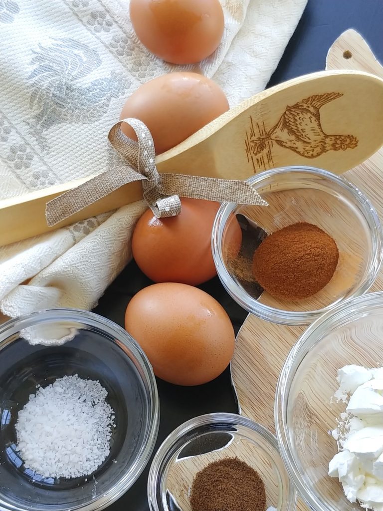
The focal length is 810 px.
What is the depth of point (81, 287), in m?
0.425
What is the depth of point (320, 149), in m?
0.430
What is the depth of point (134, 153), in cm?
42.0
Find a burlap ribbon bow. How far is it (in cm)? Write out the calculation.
Pixel: (151, 179)
Edge pixels: (47, 203), (251, 186)
Size in the image = sqrt((251 - 47)^2 + (203 - 186)^2) = 205 px
Real size ≈ 10.4 cm
Distance = focal length * real size / size in the image = 810 * 10.4 / 205 = 41.1 cm
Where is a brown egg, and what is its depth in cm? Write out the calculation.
Pixel: (181, 333)
Edge pixels: (137, 294), (223, 369)
Size in the image = sqrt((223 - 137)^2 + (369 - 294)^2) = 114 px
Real size ≈ 5.6 cm
Distance = focal length * real size / size in the image = 810 * 5.6 / 114 = 39.8 cm
